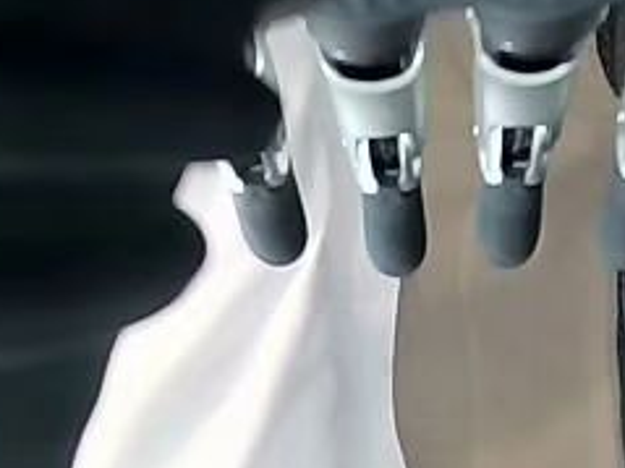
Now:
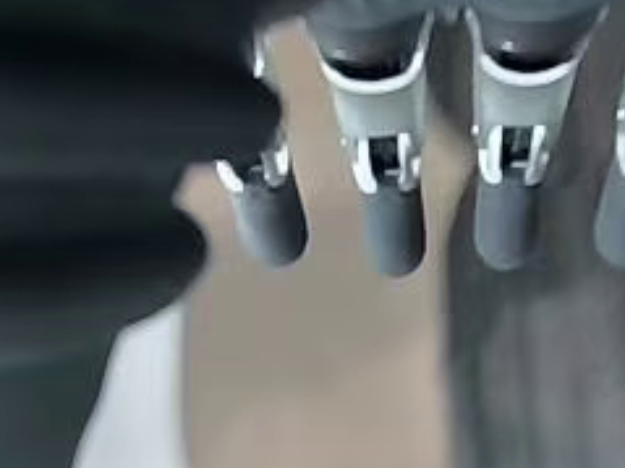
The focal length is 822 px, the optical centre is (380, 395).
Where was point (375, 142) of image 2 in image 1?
on the gripper
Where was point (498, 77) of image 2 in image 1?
on the gripper
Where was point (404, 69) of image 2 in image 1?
on the gripper
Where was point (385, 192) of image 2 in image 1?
on the gripper
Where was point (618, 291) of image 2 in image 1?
out of view
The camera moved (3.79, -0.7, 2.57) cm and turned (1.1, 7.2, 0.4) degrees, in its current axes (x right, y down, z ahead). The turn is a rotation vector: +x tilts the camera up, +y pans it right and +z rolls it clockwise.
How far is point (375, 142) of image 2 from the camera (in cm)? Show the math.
Match in image 1: it moves with the camera, so can't triangulate
Depth by eye ≈ 14.7 cm
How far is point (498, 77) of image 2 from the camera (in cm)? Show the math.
Match in image 1: it moves with the camera, so can't triangulate
Depth by eye ≈ 13.9 cm
